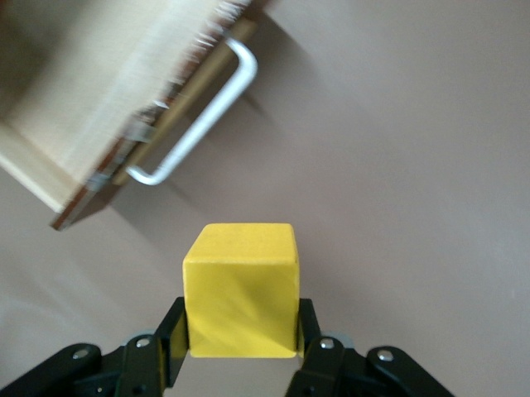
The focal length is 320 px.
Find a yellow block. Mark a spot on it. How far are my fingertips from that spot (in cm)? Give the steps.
Where the fingertips would meet: pixel (245, 316), depth ≈ 16.4 cm
Yellow block: pixel (242, 270), depth ≈ 13.9 cm
Ahead = object depth − fingertip depth = 13.9 − 16.4 = -2.5 cm
Right of the fingertips ≈ 0.0 cm
Down from the fingertips ≈ -2.9 cm
Distance = √(ahead² + right² + down²) = √((-2.5)² + 0.0² + (-2.9)²) = 3.8 cm
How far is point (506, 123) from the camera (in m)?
0.408
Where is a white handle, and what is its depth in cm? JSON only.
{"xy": [245, 72], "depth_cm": 29.1}
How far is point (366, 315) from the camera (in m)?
0.486
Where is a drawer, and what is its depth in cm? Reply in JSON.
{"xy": [100, 76], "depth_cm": 33.3}
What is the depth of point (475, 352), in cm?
47.7
